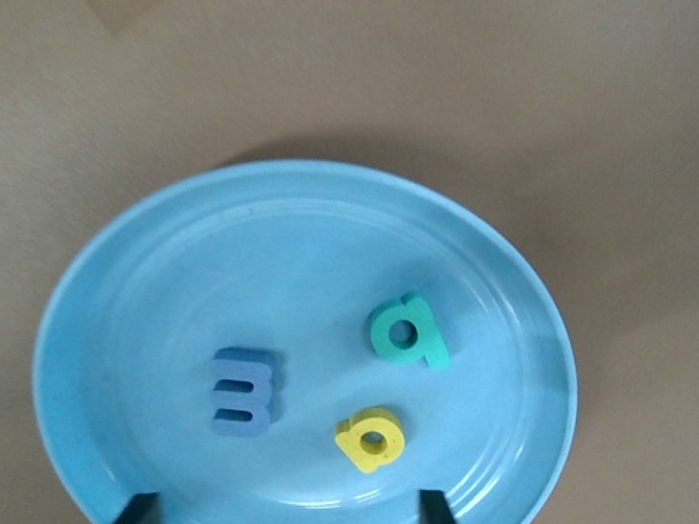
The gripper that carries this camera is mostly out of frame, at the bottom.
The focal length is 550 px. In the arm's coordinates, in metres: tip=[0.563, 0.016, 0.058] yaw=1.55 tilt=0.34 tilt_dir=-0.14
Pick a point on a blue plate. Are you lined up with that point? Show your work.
Blue plate: pixel (123, 312)
Going straight down, the gripper lands at: (305, 398)
Error right in the picture: about -0.064 m
Error up in the picture: about 0.040 m
Picture right, in the arm's axes = (cos(yaw), sin(yaw)) = (cos(1.55), sin(1.55)) = (0.021, 1.000)
Picture up, in the arm's axes = (-sin(yaw), cos(yaw)) = (-1.000, 0.021)
Move = error right * picture right + error up * picture up = -0.064 * (0.021, 1.000) + 0.040 * (-1.000, 0.021) = (-0.041, -0.063) m
Target = tip + move = (0.563, 0.016) + (-0.041, -0.063) = (0.522, -0.047) m
Length of the move = sqrt((-0.041)^2 + (-0.063)^2) = 0.075 m
Lined up (within 0.02 m)? 0.075 >= 0.02, so no
